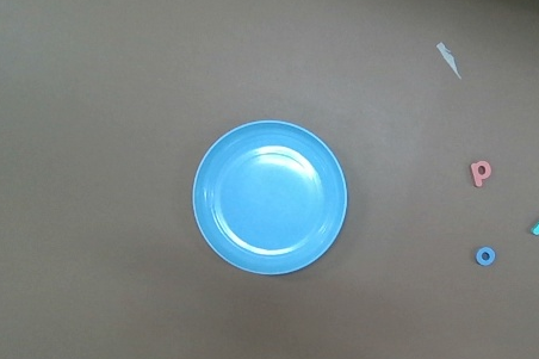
- Tell me how wide the blue plate seen at (x=268, y=195) is. In mm, please. Return JSON.
- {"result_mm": 197}
- Quick one: depth of the blue plate seen at (x=268, y=195)? In mm, please. Return JSON.
- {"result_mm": 611}
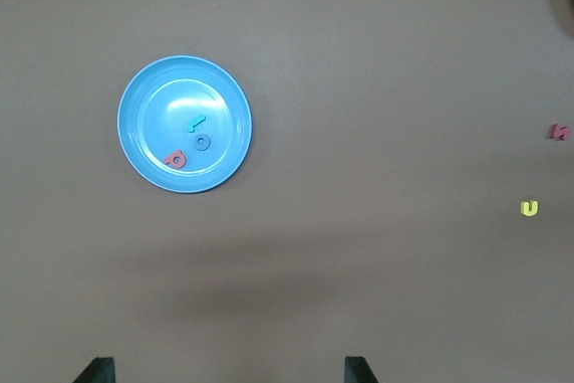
- Quick one: depth of the blue plate seen at (x=185, y=125)? In mm, please. Return JSON.
- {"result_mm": 591}
